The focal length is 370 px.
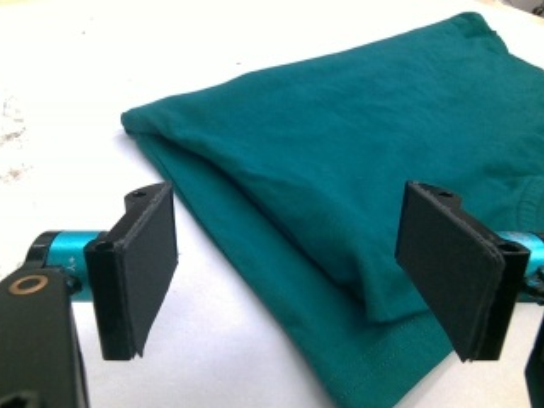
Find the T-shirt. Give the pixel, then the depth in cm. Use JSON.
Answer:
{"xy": [388, 145], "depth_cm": 24.1}

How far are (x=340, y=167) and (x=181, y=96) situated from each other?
11.3cm

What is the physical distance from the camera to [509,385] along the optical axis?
150 millimetres

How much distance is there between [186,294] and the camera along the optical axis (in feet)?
0.54

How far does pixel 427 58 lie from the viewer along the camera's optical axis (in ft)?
1.11

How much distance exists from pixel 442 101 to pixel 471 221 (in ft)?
0.78

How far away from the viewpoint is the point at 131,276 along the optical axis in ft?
0.24

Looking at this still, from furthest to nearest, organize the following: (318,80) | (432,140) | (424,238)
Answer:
(318,80), (432,140), (424,238)

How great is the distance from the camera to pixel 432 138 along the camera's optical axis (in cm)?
25.2

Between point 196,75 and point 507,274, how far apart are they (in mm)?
277

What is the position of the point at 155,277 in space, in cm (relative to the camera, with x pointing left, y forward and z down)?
(2.8, 8.7, 1.8)

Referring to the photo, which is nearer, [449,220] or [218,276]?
[449,220]

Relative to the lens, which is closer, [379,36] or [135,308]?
[135,308]

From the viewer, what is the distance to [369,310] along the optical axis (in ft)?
0.52

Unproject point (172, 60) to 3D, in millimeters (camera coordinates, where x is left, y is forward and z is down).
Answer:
(85, 312, -123)

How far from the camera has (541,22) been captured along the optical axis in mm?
496

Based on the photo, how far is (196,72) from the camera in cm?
30.3

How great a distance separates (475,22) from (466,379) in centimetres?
37.0
